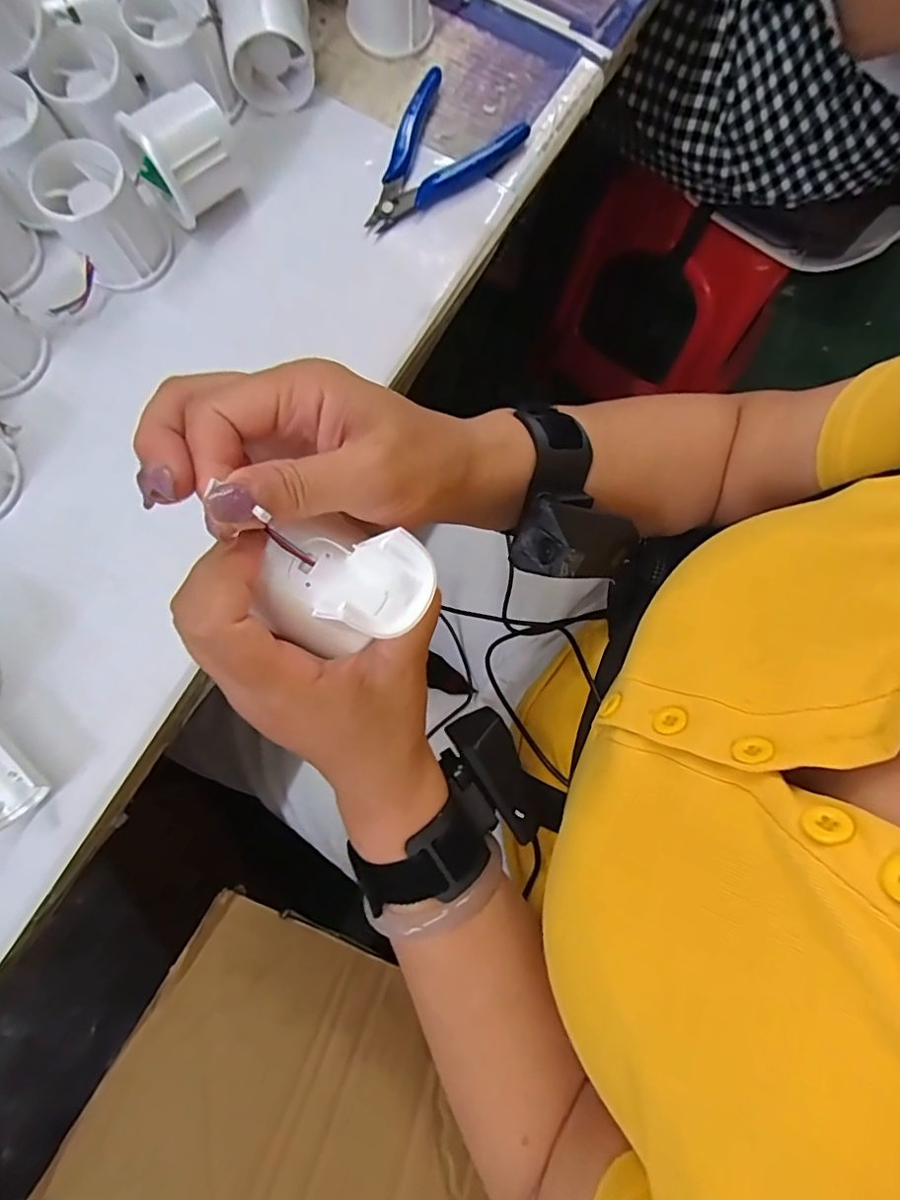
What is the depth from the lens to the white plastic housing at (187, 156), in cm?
33.0
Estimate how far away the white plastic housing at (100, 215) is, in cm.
32.5
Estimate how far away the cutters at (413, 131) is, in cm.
35.8
